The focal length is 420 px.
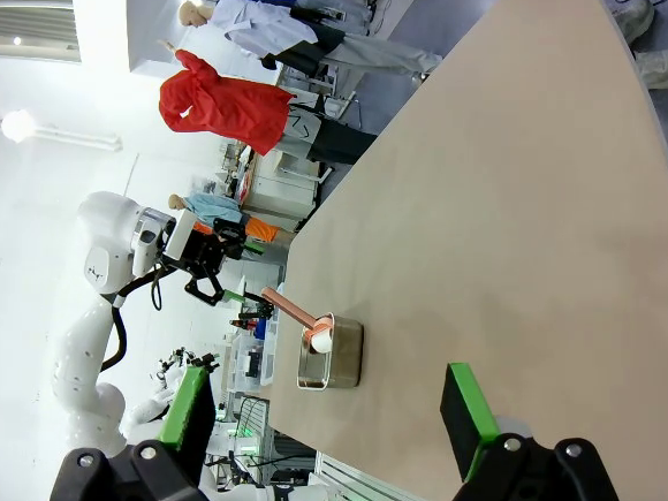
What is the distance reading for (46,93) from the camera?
4.036 meters

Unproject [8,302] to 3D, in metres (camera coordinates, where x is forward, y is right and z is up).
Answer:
(4.195, -4.195, -0.632)

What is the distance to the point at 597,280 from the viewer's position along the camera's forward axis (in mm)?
273

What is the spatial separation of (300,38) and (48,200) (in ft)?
14.490

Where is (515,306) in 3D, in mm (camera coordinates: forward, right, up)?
(355, 166, -51)

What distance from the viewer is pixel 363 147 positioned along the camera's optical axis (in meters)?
2.691

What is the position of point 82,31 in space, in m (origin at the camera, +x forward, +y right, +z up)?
(3.326, -2.581, 2.268)

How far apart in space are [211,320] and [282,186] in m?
1.959

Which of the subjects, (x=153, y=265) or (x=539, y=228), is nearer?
(x=539, y=228)

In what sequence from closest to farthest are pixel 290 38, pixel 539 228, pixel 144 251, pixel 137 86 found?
pixel 539 228 < pixel 144 251 < pixel 290 38 < pixel 137 86

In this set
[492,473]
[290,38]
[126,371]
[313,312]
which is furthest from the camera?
[126,371]

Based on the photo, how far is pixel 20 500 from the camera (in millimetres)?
3621

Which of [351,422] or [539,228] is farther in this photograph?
[351,422]

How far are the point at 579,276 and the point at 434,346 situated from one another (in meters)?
0.215

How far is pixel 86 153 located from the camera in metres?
4.918

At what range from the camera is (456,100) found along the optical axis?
1.729ft

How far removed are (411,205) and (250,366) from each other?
2.083 m

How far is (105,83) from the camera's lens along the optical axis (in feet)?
13.405

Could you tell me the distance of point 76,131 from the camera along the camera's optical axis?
4.732 meters

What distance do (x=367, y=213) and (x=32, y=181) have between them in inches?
224.11

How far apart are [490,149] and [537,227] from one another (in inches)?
5.16

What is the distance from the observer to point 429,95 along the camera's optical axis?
2.015 ft

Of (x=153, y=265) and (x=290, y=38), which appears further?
(x=290, y=38)
